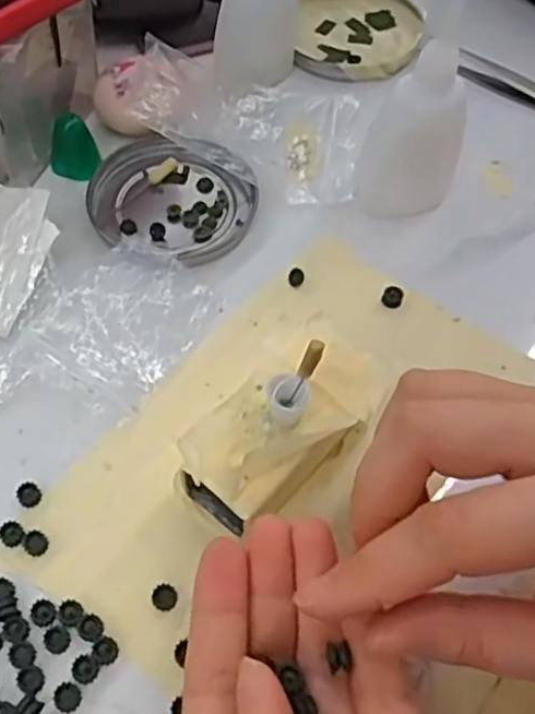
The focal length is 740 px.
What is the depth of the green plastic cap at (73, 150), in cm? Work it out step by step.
Endpoints: (73, 112), (73, 180)
True size ≈ 3.3 cm
Apparent size = 180 − 112 = 68 px
Depth = focal length × true size ÷ apparent size = 740 × 3.3 ÷ 68 = 35.9 cm
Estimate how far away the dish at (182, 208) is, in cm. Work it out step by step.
Endpoints: (93, 174), (245, 234)
True size ≈ 7.7 cm
Apparent size = √((245 − 93)² + (234 − 174)²) = 163 px
Depth = focal length × true size ÷ apparent size = 740 × 7.7 ÷ 163 = 35.0 cm
